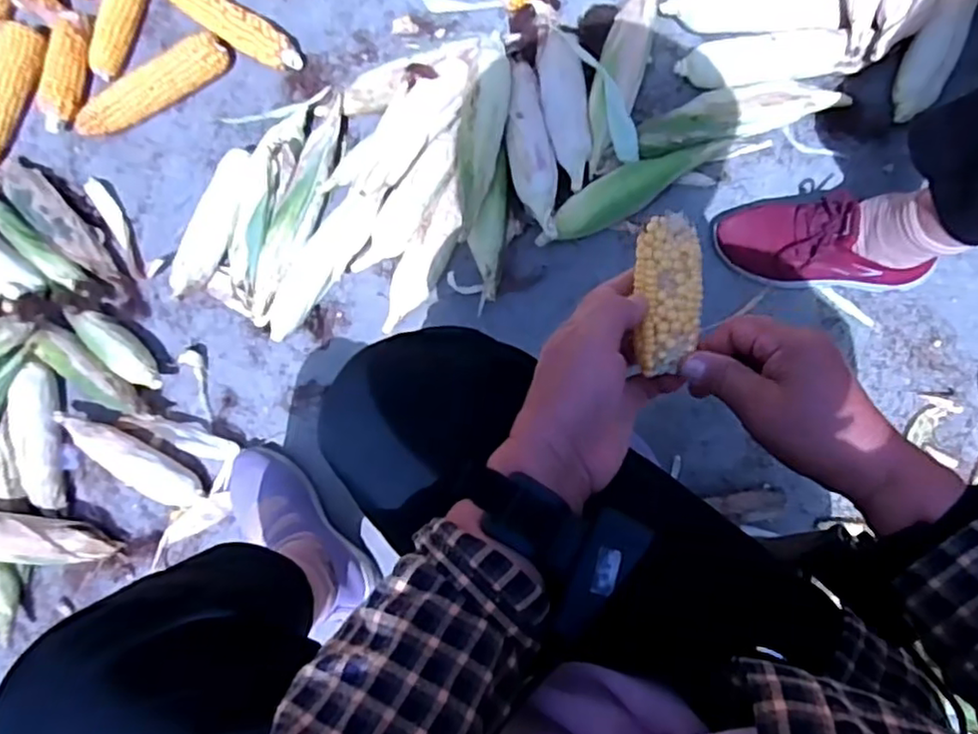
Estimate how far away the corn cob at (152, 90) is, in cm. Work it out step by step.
Endpoints: (78, 134), (223, 45)
True span ≈ 22.8 cm
Apparent span = sqrt((223 - 78)^2 + (134 - 45)^2) = 170 px
Focal length ≈ 650 px
Depth = focal length * true span / apparent span = 650 * 22.8 / 170 = 87.2 cm
